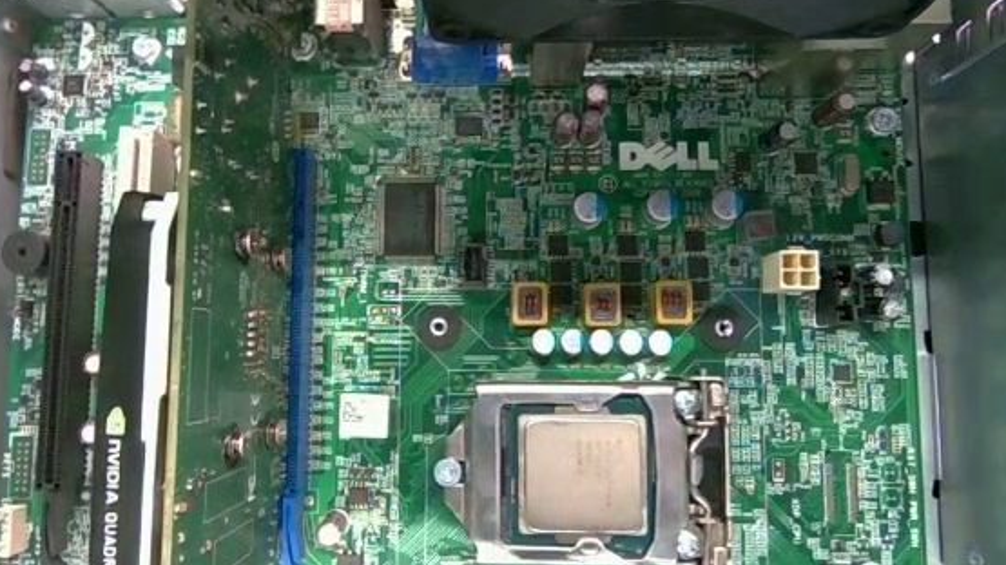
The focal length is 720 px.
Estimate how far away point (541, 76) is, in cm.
19.3
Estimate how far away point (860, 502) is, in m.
0.184
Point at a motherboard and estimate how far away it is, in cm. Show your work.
Position in the image: (501, 328)
Edge pixels: (16, 281), (909, 278)
Size in pixels = sqrt((909 - 16)^2 + (281 - 278)^2) = 893 px
True size ≈ 24.2 cm
Depth = focal length * true size / size in pixels = 720 * 24.2 / 893 = 19.5 cm
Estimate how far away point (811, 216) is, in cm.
19.1
